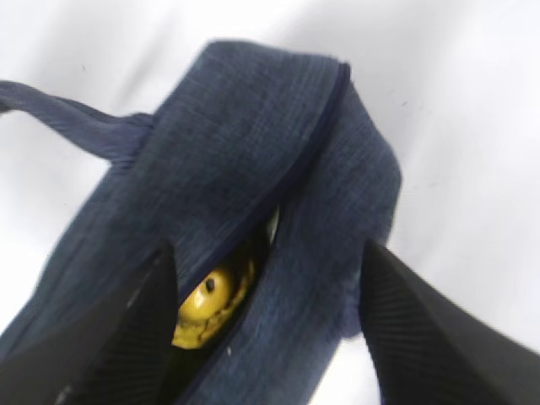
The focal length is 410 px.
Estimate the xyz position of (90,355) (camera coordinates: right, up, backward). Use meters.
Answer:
(-0.030, -0.028, -0.069)

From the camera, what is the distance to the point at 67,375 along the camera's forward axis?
0.063m

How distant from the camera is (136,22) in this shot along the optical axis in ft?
1.085

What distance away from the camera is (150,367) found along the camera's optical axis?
9.7 cm

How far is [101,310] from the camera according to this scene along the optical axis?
0.278 feet

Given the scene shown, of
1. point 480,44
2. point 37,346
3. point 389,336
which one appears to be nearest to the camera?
point 37,346

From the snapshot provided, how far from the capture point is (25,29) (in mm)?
337

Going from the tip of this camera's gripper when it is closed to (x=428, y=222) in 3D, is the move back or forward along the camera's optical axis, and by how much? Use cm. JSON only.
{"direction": "forward", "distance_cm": 19.9}

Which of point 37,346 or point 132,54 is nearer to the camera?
point 37,346

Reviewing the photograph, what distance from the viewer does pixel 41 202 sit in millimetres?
338

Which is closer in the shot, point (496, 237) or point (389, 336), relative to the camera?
point (389, 336)

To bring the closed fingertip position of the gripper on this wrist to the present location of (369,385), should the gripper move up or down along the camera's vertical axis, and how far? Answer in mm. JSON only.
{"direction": "down", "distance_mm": 129}

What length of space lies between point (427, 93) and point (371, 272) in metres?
0.248

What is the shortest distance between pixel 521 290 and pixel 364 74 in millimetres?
203

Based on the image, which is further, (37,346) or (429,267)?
(429,267)

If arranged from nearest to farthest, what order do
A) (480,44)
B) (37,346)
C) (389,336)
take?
(37,346), (389,336), (480,44)

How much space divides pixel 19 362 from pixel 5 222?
12.80 inches

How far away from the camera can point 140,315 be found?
9.0cm

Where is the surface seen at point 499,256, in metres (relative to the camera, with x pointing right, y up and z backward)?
(0.173, -0.053, -0.317)

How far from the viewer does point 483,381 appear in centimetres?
6.1

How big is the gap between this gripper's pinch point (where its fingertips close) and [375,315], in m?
0.032

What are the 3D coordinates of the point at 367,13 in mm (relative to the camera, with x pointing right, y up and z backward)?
(73, 132, -319)

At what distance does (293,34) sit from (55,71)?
0.633 feet

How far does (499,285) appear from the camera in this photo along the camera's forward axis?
0.318 metres

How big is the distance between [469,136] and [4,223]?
1.231 ft

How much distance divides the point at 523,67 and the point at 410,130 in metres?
0.094

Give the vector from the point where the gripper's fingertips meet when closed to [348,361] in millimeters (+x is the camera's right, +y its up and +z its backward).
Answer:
(61, -111, -205)
